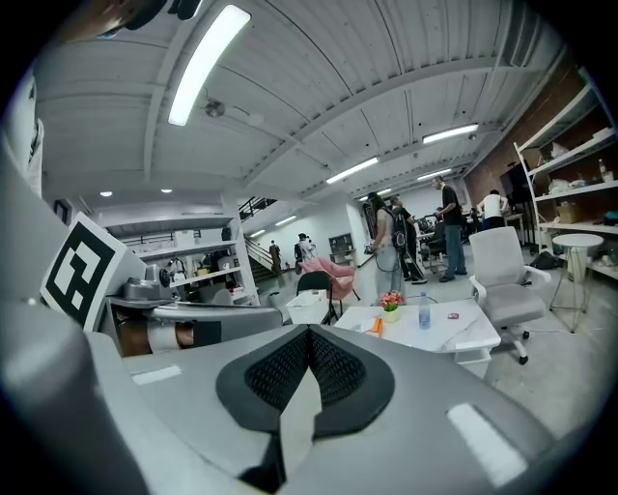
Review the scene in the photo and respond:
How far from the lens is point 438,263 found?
108.63 inches

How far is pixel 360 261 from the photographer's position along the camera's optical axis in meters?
5.08

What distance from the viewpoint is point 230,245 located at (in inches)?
86.31

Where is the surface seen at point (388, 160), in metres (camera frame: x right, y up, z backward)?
(1.922, 2.204, -2.923)

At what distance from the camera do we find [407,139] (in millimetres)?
2386

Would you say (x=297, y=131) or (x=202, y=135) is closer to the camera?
(x=202, y=135)

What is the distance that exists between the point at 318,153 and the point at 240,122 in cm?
157.3

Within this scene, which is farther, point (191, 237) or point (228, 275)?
point (228, 275)

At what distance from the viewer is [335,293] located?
2000 millimetres

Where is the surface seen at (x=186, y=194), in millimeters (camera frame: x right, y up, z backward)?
(-2370, 1101, -2243)

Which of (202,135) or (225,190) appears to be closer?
(202,135)

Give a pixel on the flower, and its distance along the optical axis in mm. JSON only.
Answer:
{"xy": [389, 303], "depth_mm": 829}

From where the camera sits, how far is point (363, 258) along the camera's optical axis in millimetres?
5397

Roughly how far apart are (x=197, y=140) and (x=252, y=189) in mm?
1687

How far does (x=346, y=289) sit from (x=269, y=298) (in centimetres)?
176.5

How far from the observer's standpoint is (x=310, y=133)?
5.908 ft

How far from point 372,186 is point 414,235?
347.2cm

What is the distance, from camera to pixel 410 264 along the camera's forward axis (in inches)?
88.25
